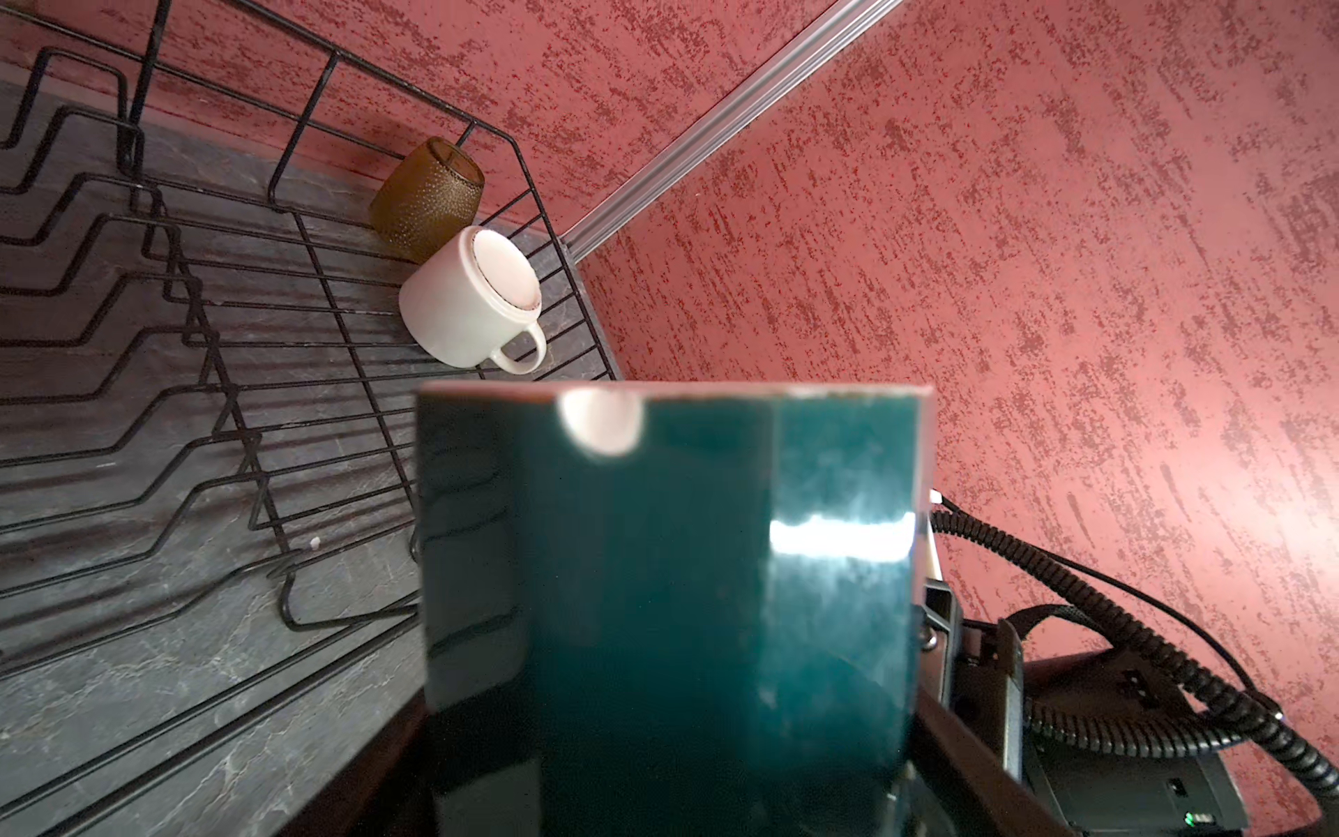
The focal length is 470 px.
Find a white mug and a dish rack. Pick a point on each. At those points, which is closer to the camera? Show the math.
White mug: at (471, 298), depth ≈ 35.4 cm
Dish rack: at (216, 559), depth ≈ 24.9 cm
Comparison: 24.9 < 35.4
Answer: dish rack
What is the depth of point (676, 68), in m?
0.527
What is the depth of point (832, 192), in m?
0.612
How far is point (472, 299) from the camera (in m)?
0.354
